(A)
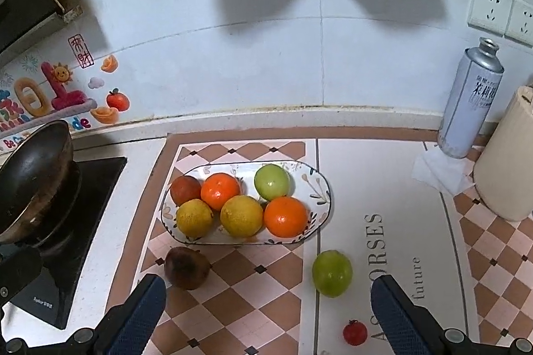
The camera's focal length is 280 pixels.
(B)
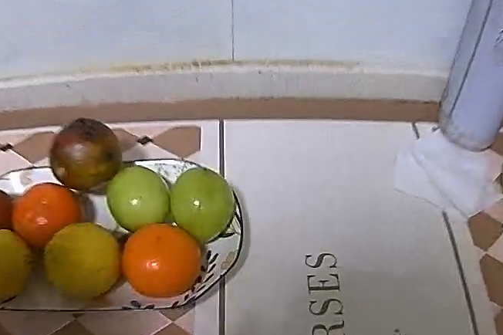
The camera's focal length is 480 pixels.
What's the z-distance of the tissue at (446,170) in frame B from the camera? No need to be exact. I'd say 45 cm.
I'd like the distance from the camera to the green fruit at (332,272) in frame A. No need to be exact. 34 cm from the camera.
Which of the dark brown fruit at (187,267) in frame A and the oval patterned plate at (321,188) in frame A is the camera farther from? The oval patterned plate, by depth.
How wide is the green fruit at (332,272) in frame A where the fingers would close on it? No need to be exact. 5 cm, roughly.
